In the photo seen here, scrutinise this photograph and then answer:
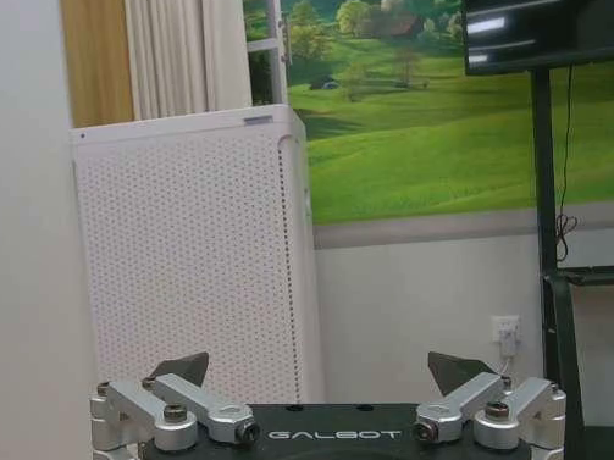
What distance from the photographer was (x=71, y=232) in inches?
48.93

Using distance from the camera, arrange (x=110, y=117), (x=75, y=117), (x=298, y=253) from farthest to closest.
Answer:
(x=110, y=117), (x=75, y=117), (x=298, y=253)

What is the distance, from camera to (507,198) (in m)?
1.539

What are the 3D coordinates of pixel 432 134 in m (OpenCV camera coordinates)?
(0.403, -0.304, 1.569)

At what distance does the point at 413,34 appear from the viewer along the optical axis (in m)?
1.568

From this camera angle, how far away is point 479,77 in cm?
152.3

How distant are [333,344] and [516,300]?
0.613m

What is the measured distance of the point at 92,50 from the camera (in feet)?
4.458

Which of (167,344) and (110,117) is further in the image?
(110,117)

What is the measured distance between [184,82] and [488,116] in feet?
3.156

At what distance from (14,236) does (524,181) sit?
1503mm

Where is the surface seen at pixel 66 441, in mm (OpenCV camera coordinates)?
(-659, 579, 1269)

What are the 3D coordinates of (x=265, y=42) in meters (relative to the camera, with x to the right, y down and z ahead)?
(-0.141, -0.633, 1.647)

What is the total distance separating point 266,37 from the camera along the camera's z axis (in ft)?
5.402

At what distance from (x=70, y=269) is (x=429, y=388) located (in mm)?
1176

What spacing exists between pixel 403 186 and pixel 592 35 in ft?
2.085

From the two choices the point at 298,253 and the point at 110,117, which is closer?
the point at 298,253

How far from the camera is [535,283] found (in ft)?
5.037

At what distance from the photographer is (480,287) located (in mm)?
1562

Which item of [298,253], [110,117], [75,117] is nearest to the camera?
[298,253]

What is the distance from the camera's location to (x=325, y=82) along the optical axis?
5.315ft

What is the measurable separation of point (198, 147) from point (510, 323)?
1.111 meters

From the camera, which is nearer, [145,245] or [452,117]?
[145,245]
